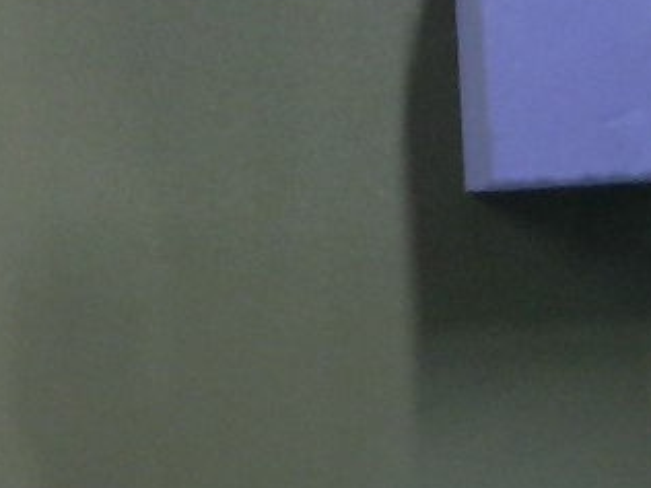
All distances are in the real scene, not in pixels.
I want to know how far pixel (180,3) is from pixel (291,419). Answer: 8.5 cm.
I want to know how far pixel (604,159) is from pixel (161,64). Answer: 9.9 cm.
I want to know how far pixel (546,5) is from pixel (598,299). Answer: 7.7 cm.
Which is the more distant of pixel (598,299) and pixel (546,5)? Answer: Pixel (598,299).
What is the depth value of pixel (161,64)? Answer: 19.1 cm.
Quick one: depth of pixel (180,3)? Answer: 19.1 cm.
